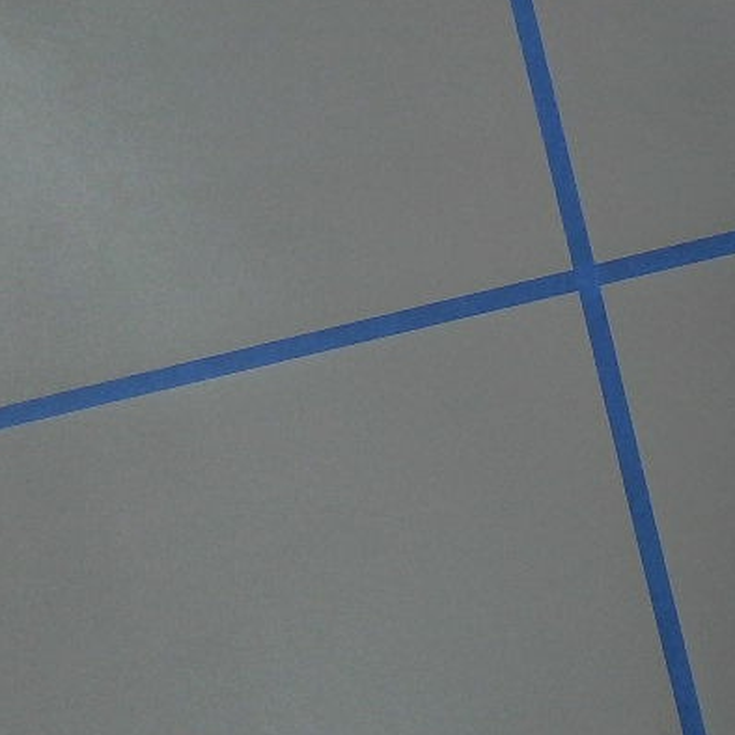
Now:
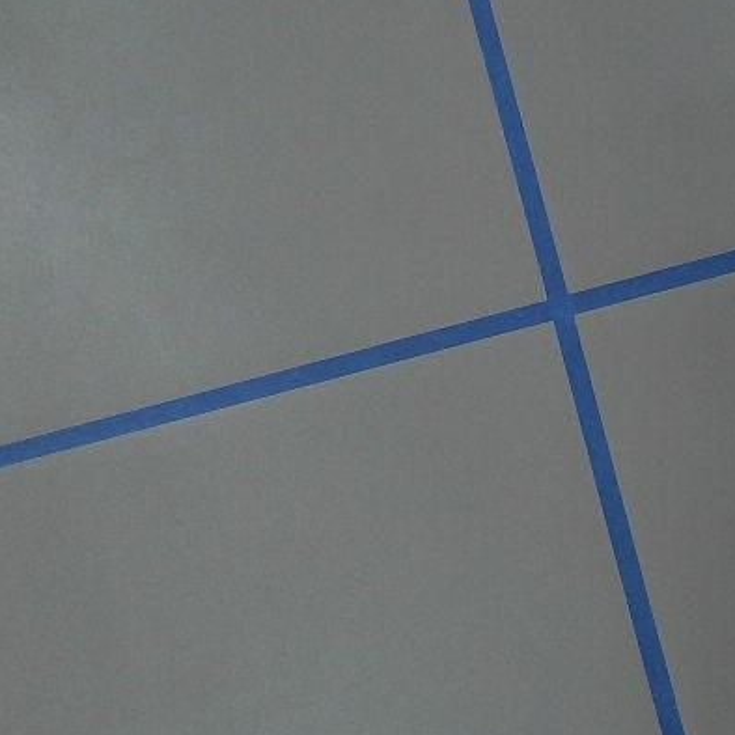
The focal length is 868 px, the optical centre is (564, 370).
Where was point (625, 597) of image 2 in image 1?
[645, 577]
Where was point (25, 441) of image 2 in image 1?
[31, 400]
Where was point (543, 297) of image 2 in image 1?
[570, 267]
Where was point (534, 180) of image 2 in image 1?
[563, 145]
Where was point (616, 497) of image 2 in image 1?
[639, 474]
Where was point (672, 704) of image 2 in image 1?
[690, 687]
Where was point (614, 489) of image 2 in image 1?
[637, 466]
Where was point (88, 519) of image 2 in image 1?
[95, 482]
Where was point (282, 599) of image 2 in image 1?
[293, 570]
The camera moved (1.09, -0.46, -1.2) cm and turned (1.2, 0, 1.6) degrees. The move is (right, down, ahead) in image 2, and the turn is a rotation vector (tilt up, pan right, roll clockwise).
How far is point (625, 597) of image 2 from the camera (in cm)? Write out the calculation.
Match in image 1: (645, 577)
Lens distortion: small
Without the rotation = (645, 577) rotated by (-1.2, 0, -1.6) degrees = (651, 594)
Shift in x = 651 - 625 = 26 px
Pixels from centre = 651 - 564 = 87 px
Depth = (focal length × move right - pixels from centre × move ahead) / shift = (868 × 1.09 - 87 × (-1.2)) / 26 = (946.12 - (-104.4)) / 26 = 1050.52 / 26 = 40.4 cm
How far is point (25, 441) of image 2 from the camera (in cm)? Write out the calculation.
Match in image 1: (31, 400)
Lens distortion: small
Without the rotation = (31, 400) rotated by (-1.2, 0, -1.6) degrees = (32, 433)
Shift in y = 433 - 441 = -8 px, too small to triangulate
Depth by eye ≈ 41.5 cm
